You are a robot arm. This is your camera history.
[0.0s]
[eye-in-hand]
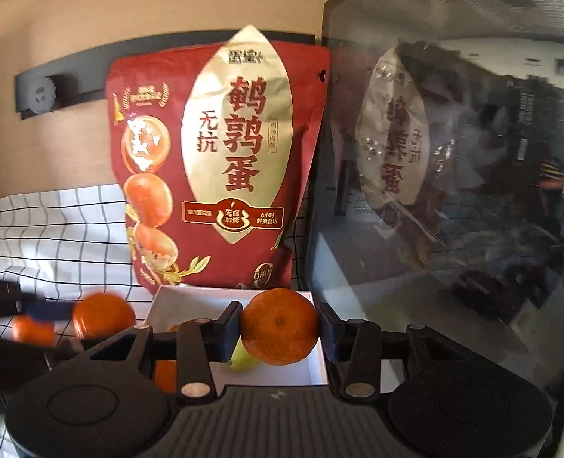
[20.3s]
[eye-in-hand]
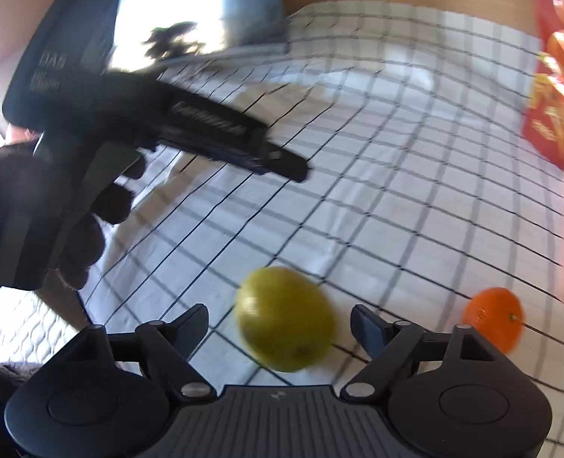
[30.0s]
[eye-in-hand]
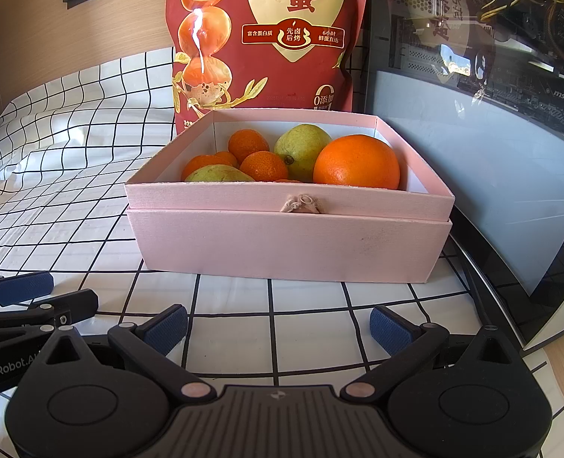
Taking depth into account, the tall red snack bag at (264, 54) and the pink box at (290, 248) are 10 inches apart.
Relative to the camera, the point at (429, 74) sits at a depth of 11 inches.
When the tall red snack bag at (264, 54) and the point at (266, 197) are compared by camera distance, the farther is the tall red snack bag at (264, 54).
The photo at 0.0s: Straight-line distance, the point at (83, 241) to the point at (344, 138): 17 inches.
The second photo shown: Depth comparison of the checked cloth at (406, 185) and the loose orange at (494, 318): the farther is the checked cloth.
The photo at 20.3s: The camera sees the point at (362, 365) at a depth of 6 inches.
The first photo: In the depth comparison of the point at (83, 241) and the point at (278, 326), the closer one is the point at (278, 326).
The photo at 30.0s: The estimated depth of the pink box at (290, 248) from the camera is 6 inches.
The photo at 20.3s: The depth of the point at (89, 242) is 5 inches.
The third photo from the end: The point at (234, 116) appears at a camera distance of 11 inches.
